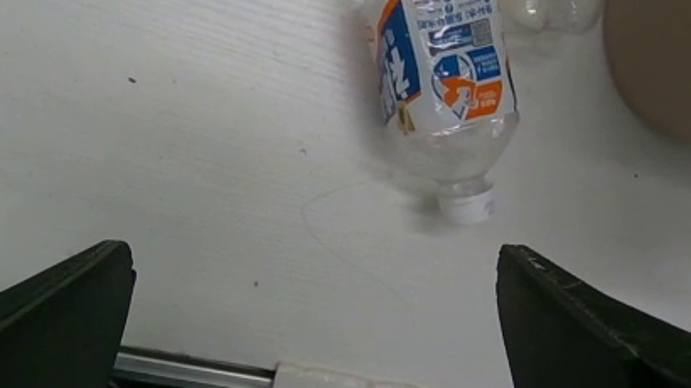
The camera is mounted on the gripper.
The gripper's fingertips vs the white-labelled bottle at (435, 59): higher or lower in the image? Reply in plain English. In the image, the gripper's fingertips appear lower than the white-labelled bottle at (435, 59).
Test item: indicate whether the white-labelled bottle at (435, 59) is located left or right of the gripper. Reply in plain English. Horizontally, the white-labelled bottle at (435, 59) is offset from the gripper to the right.
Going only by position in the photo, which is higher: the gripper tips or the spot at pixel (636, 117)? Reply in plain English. The spot at pixel (636, 117) is higher in the photo.
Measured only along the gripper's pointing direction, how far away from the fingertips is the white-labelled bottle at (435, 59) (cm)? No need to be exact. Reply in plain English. The gripper's remaining advance to be level with the white-labelled bottle at (435, 59) is 17 centimetres.
